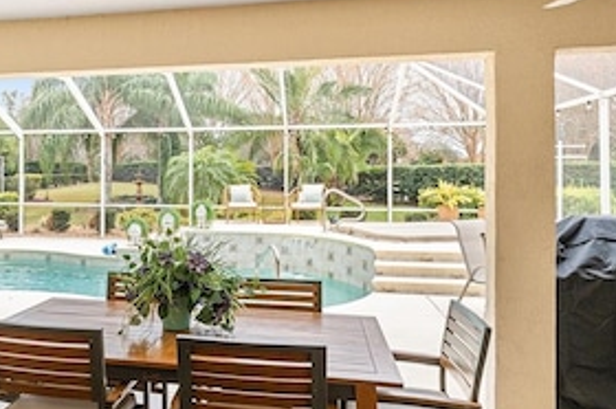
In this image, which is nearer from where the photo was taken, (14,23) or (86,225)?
(14,23)

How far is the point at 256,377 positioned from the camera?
2.19 metres

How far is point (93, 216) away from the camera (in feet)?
35.8

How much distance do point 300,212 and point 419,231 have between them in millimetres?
2617

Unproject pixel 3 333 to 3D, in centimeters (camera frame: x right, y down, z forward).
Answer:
(-115, 49, 223)

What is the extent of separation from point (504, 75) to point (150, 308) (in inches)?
92.2

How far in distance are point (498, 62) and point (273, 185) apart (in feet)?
28.2

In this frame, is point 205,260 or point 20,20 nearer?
point 205,260

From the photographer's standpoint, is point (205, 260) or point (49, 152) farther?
point (49, 152)

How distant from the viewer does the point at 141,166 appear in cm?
1123

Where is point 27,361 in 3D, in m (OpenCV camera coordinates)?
(-1.06, 0.60, 2.26)

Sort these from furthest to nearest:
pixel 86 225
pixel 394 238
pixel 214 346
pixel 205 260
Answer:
pixel 86 225, pixel 394 238, pixel 205 260, pixel 214 346

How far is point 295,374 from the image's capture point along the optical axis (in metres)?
2.18

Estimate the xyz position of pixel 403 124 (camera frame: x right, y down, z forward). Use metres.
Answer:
(1.32, -1.21, 9.83)

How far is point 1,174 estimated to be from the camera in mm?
11324

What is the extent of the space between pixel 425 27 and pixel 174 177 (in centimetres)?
819

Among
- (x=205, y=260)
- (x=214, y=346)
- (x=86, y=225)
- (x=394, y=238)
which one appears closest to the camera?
(x=214, y=346)

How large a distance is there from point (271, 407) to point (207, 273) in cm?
74

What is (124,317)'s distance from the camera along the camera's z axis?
9.81 ft

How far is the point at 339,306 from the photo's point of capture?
22.8 ft

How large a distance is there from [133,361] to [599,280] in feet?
9.01

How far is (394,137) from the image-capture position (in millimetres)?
12139

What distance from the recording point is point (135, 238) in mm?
3331
